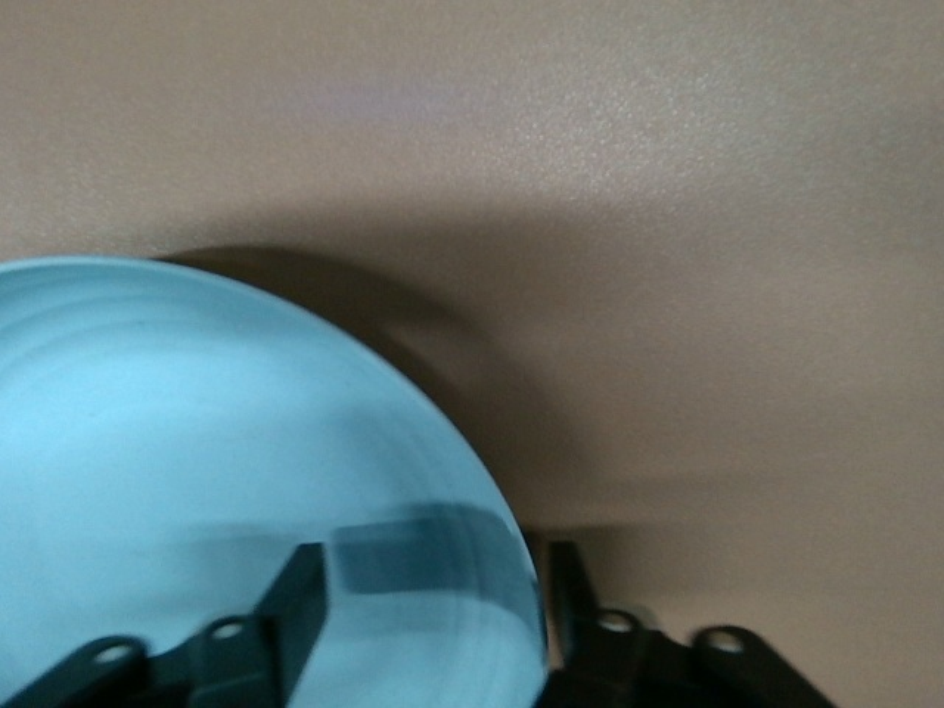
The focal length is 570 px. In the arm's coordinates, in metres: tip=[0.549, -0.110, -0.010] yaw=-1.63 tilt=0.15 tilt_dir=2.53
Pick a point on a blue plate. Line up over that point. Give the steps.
Blue plate: pixel (191, 474)
Where the gripper would land: (438, 564)
Offset right in the image: about -0.068 m
Offset up in the image: about 0.028 m
Image right, in the arm's axes = (cos(yaw), sin(yaw)) = (cos(-1.63), sin(-1.63)) = (-0.059, -0.998)
Image up, in the arm's axes = (-sin(yaw), cos(yaw)) = (0.998, -0.059)
Move = offset right * image right + offset up * image up = -0.068 * (-0.059, -0.998) + 0.028 * (0.998, -0.059) = (0.032, 0.066) m
New position = tip + move = (0.549, -0.110) + (0.032, 0.066) = (0.581, -0.044) m
Length of the move = sqrt(0.032^2 + 0.066^2) = 0.073 m
Lined up to begin with (within 0.02 m)? 0.073 >= 0.02, so no
